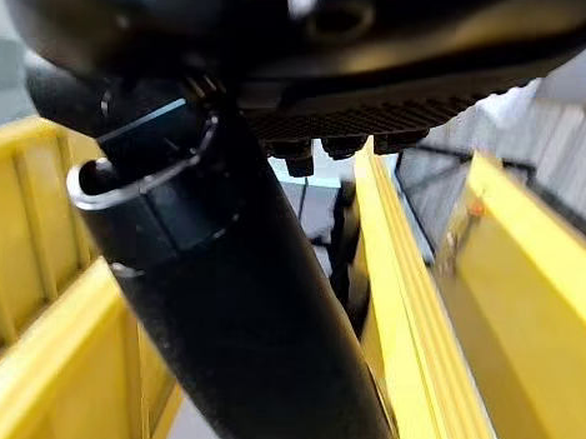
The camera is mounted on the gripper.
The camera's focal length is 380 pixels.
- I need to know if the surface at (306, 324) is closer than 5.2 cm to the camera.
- no
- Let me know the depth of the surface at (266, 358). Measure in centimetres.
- 6.7 cm
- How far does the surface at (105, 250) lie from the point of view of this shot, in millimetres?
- 61 mm
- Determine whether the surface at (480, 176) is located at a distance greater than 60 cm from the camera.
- yes
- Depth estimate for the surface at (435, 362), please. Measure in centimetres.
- 41.6 cm
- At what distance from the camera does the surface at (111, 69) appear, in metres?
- 0.054 m
